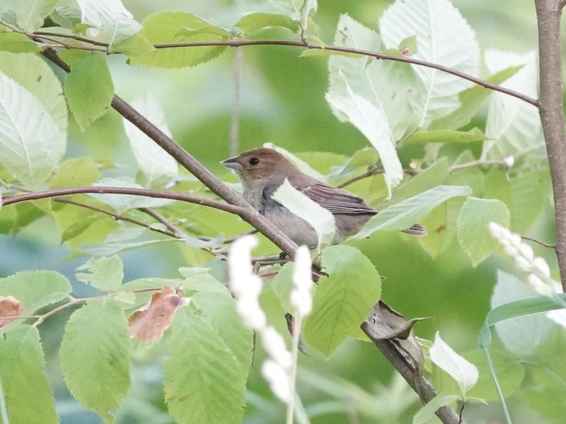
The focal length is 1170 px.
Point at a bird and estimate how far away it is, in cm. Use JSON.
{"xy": [322, 193], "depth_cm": 67.5}
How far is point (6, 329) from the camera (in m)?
0.42
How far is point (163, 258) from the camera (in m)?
0.82
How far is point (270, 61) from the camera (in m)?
0.85
